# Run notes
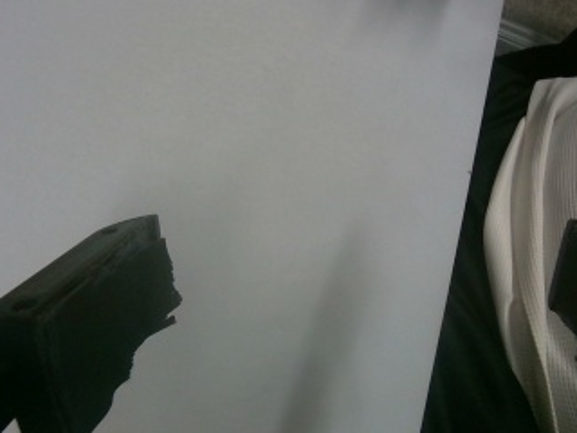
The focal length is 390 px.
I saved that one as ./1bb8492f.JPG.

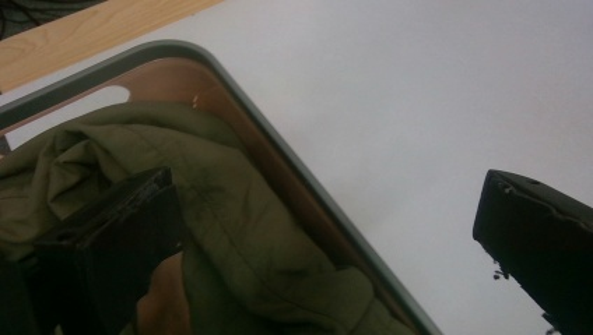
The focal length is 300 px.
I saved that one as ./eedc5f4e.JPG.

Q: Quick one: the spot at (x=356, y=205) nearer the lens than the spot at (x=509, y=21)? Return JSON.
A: {"value": true}
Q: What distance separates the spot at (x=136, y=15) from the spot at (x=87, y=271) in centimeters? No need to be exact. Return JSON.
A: {"value_cm": 38}
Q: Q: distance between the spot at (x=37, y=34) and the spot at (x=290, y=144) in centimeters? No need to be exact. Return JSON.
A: {"value_cm": 31}
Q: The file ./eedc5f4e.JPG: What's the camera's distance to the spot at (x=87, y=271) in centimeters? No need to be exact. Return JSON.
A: {"value_cm": 6}
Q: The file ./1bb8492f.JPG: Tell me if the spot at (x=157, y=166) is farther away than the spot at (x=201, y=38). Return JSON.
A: {"value": false}
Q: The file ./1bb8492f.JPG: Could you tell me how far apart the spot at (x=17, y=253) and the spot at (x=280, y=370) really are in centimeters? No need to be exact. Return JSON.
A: {"value_cm": 13}
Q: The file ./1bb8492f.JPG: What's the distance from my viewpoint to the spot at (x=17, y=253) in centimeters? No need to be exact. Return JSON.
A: {"value_cm": 19}
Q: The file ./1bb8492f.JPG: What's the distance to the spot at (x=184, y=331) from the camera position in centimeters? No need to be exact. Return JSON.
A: {"value_cm": 18}
